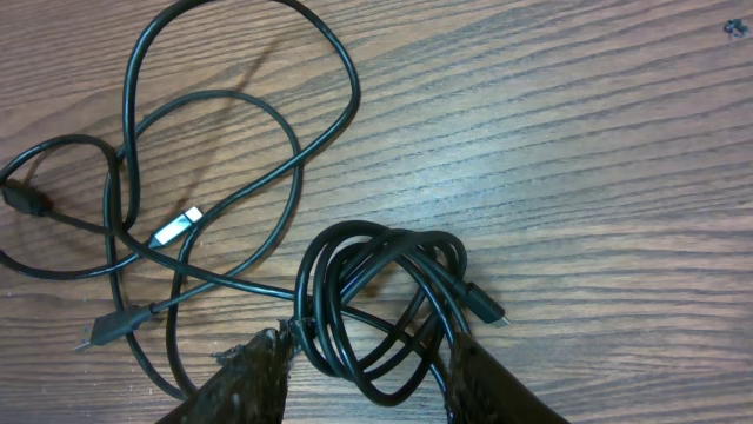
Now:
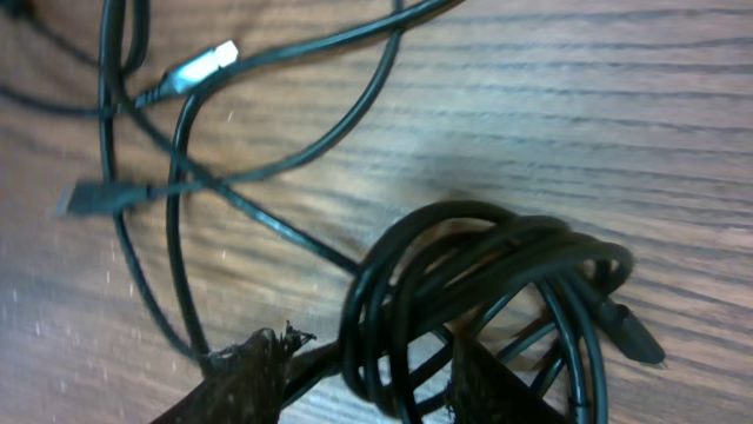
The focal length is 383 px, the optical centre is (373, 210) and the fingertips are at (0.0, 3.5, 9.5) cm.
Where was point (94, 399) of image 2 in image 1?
out of view
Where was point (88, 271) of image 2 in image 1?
[115, 388]
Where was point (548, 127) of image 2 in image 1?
[405, 197]
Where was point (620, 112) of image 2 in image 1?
[442, 177]
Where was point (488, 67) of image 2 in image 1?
[359, 170]
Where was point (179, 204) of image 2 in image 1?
[177, 312]
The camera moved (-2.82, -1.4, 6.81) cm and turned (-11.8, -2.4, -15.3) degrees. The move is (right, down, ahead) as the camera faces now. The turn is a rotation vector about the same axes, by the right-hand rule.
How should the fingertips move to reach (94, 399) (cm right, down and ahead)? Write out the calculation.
In image 1: out of view, so can't triangulate
Depth by eye ≈ 17.2 cm
Right of the camera ≈ -12.7 cm
Down from the camera ≈ 8.6 cm
From the fingertips = (right, down, depth) - fingertips = (-12.7, 8.6, 17.2) - (0.0, 3.5, 9.5) = (-12.7, 5.1, 7.7) cm
Is that point where the fingertips would close? no
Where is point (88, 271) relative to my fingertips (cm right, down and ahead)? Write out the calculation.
In image 1: (115, 388)
Lens distortion: small
Corrected for the turn = (115, 388) rotated by (11.8, 2.4, 15.3) degrees = (125, 232)
Shift in y = 232 - 271 = -39 px
Pixels from centre = 232 - 210 = 22 px
Depth = (focal length × move down - pixels from centre × move ahead) / shift = (383 × (-1.4) - 22 × 6.81) / (-39) = (-536.2 - 149.82) / (-39) = -686.02 / (-39) = 17.6 cm
Right of the camera ≈ -13.3 cm
Down from the camera ≈ 2.8 cm
From the fingertips = (right, down, depth) - fingertips = (-13.3, 2.8, 17.6) - (0.0, 3.5, 9.5) = (-13.3, -0.7, 8.1) cm
Is that point where the fingertips would close? no
